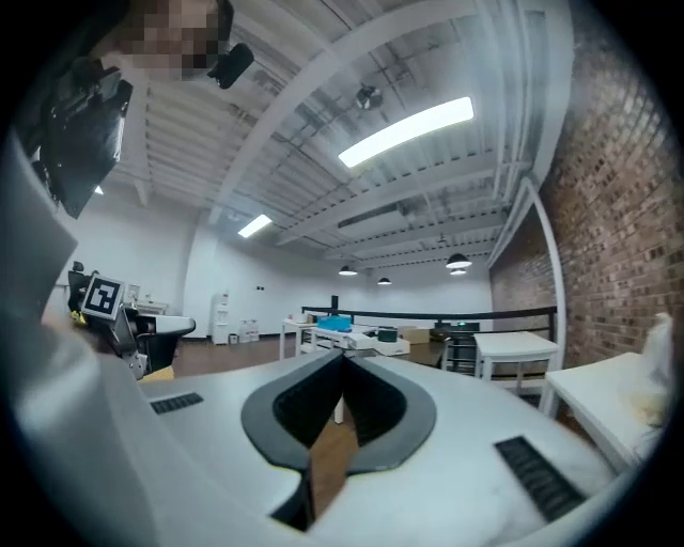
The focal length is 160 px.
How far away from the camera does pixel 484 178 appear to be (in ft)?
5.921

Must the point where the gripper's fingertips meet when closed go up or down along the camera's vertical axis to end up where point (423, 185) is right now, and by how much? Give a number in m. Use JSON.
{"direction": "up", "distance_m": 1.238}

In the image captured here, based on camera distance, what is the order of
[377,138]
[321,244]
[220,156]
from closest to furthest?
1. [377,138]
2. [220,156]
3. [321,244]

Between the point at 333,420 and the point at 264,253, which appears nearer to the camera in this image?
the point at 333,420

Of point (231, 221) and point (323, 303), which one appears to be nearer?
point (231, 221)

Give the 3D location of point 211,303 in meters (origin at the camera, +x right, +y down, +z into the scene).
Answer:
(-2.957, 0.706, 2.954)

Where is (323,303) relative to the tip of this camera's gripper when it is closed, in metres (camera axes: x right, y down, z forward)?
(-0.751, 1.067, 5.481)

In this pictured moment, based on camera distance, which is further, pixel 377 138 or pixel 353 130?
pixel 353 130

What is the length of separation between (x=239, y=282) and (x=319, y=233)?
2.370 m

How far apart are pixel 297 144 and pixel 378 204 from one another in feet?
4.734

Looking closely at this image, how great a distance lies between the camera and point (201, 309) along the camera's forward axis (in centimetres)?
270.4

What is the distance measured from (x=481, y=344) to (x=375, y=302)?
4.210 metres

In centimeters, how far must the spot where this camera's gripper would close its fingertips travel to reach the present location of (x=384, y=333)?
113.1

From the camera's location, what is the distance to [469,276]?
3.971 meters

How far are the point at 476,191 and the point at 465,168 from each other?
776 mm

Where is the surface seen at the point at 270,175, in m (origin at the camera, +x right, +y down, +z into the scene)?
(-1.126, -1.469, 2.132)

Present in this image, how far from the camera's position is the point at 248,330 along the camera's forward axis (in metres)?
3.385

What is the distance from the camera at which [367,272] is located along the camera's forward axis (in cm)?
547.4

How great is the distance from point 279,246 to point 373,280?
3.144 m

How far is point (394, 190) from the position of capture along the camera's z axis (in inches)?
86.73

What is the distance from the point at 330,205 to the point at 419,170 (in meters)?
1.680

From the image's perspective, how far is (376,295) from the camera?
17.102 ft

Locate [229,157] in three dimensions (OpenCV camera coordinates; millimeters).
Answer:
(-1596, -1583, 1676)

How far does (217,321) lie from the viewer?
2.752m

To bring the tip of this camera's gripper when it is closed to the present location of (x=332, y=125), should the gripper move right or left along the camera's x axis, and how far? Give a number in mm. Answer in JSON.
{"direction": "left", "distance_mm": 123}

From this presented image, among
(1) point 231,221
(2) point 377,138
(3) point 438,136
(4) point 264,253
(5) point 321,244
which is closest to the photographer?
(2) point 377,138

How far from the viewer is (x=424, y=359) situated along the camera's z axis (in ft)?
2.872
